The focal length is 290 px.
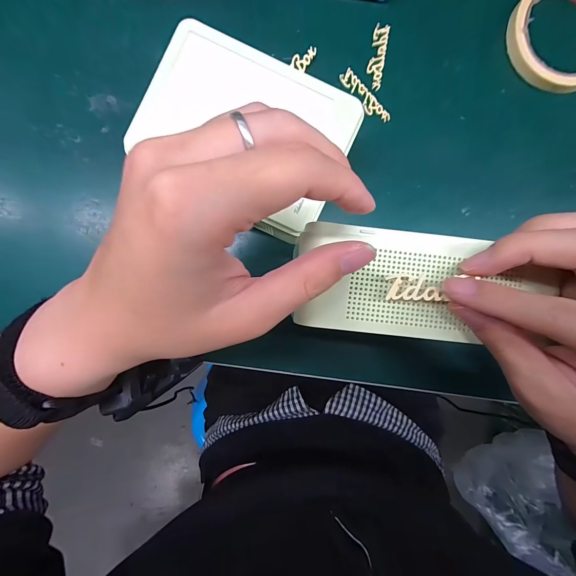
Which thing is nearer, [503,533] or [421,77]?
[421,77]

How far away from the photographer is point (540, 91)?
0.26m

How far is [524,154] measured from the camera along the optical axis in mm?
257

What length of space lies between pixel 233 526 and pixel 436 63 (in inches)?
15.46

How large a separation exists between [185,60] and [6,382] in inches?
8.37

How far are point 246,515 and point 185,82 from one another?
292 mm

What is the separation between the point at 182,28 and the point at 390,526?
0.36 m

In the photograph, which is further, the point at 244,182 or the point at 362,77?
the point at 362,77

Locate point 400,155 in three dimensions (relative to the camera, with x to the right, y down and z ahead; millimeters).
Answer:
(99, -116, 253)

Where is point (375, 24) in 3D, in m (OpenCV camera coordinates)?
(0.076, -0.228, 0.248)

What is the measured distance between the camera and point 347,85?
0.819ft

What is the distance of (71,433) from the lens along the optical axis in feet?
2.27

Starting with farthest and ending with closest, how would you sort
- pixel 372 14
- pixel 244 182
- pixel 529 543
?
pixel 529 543, pixel 372 14, pixel 244 182

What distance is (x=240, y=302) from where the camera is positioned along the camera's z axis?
0.342ft

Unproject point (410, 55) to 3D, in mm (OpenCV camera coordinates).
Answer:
(106, -203, 251)

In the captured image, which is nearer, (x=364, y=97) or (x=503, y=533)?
(x=364, y=97)

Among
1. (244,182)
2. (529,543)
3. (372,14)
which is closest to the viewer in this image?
(244,182)

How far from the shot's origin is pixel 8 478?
0.600 ft

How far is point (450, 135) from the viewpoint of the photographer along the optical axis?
10.01 inches

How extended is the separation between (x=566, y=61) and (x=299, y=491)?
17.63 inches

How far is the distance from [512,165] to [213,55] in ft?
0.87

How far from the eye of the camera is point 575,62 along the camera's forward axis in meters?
0.27

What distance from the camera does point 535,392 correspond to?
0.13 metres
